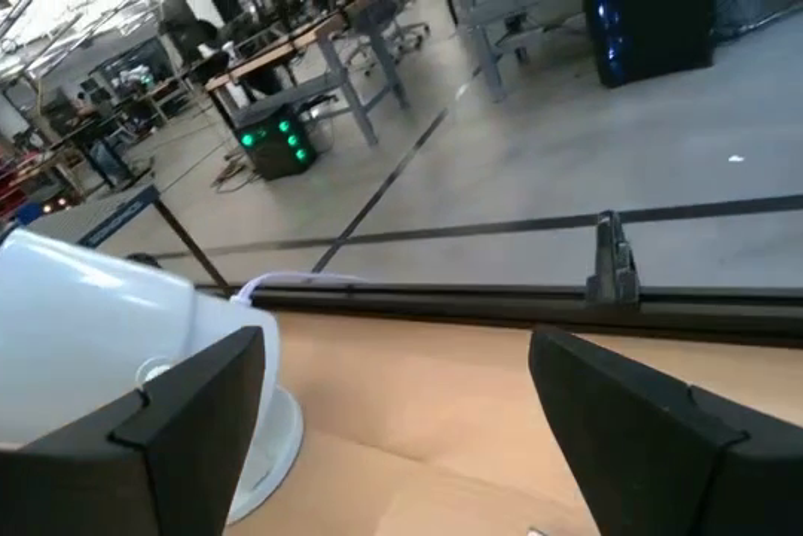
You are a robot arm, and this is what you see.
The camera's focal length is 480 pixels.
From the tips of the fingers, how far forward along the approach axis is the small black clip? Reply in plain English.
Estimated 141 millimetres.
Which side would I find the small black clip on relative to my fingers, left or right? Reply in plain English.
I'd say right.
